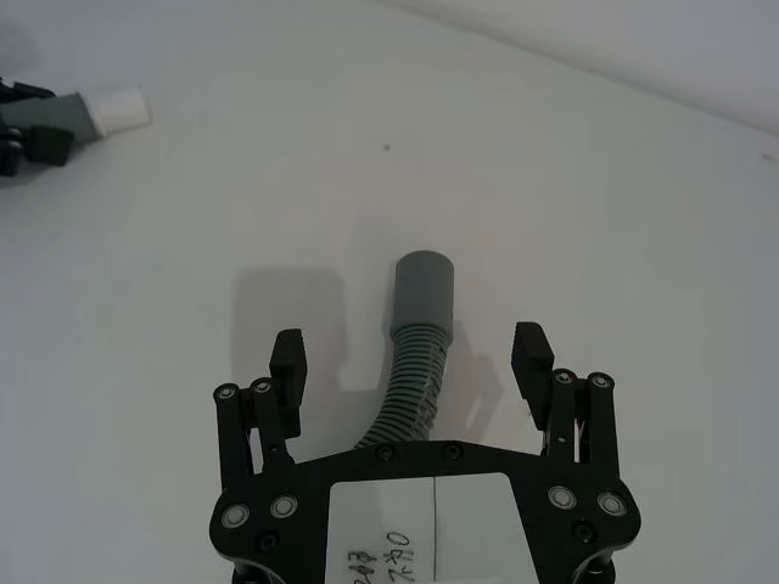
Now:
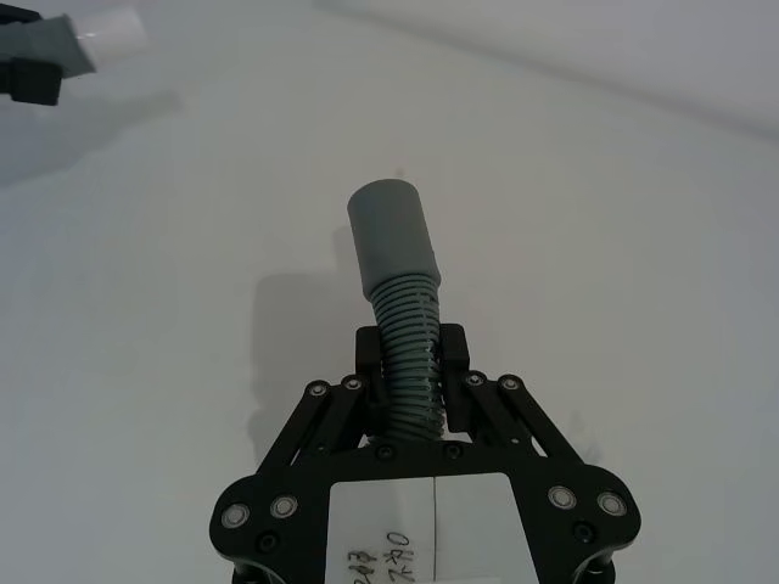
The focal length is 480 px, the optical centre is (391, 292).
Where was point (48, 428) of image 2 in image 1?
[52, 373]
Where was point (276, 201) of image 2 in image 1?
[278, 183]
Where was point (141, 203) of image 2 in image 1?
[151, 177]
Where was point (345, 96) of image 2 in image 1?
[346, 94]
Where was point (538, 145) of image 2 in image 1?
[523, 149]
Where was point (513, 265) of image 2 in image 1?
[493, 254]
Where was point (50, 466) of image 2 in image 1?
[53, 407]
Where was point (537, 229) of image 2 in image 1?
[518, 223]
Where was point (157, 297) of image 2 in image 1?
[161, 261]
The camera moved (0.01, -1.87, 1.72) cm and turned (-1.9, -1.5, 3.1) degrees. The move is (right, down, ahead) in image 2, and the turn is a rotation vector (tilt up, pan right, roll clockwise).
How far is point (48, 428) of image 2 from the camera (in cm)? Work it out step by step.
In image 1: (52, 373)
Lens distortion: small
Corrected for the turn = (52, 373) rotated by (1.9, 1.5, -3.1) degrees = (77, 373)
Shift in y = 373 - 428 = -55 px
Pixels from centre = 373 - 292 = 81 px
Depth = (focal length * move down - pixels from centre * move ahead) / shift = (480 * (-1.87) - 81 * 1.72) / (-55) = (-897.6 - 139.32) / (-55) = -1036.92 / (-55) = 18.9 cm
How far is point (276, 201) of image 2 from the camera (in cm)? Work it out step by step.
In image 1: (278, 183)
Lens distortion: small
Corrected for the turn = (278, 183) rotated by (1.9, 1.5, -3.1) degrees = (284, 173)
Shift in y = 173 - 201 = -28 px
Pixels from centre = 173 - 292 = -119 px
Depth = (focal length * move down - pixels from centre * move ahead) / shift = (480 * (-1.87) - (-119) * 1.72) / (-28) = (-897.6 - (-204.68)) / (-28) = -692.92 / (-28) = 24.7 cm
